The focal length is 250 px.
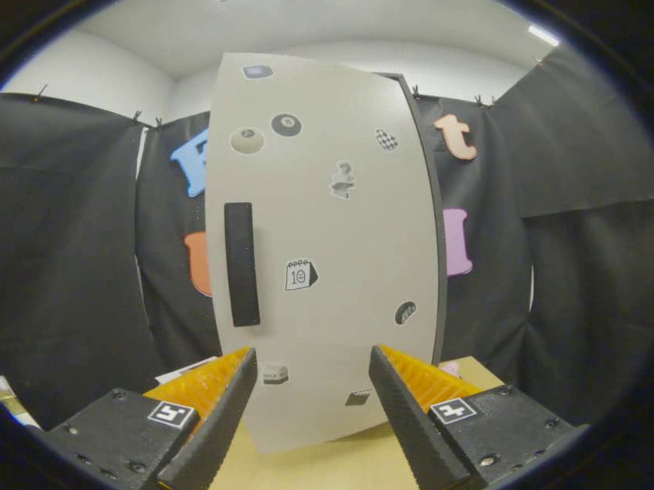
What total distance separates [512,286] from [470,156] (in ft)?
2.210

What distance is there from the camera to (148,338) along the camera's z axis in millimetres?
839

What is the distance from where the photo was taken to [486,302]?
0.870 metres

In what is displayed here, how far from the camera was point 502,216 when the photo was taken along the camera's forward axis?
86.7 cm

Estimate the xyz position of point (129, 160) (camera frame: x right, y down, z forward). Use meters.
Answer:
(-0.927, -0.485, 0.828)

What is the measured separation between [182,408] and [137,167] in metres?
1.308

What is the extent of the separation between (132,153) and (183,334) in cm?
103.3

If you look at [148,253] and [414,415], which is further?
[148,253]

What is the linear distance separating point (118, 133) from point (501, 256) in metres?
1.852

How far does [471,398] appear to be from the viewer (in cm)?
6.8

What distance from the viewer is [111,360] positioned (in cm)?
61.1

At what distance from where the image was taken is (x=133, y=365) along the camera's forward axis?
0.706 meters

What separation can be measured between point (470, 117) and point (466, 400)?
1.314 meters

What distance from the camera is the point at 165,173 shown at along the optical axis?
3.010 feet

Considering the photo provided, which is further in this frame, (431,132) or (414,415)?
(431,132)

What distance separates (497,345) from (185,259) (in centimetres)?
146.4

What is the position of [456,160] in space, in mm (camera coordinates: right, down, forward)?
(571, -422, 906)

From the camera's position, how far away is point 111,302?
0.702 metres

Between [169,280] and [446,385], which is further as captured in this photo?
[169,280]

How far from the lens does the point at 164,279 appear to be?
0.894m

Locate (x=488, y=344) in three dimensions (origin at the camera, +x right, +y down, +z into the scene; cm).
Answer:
(75.3, 50.4, 85.6)
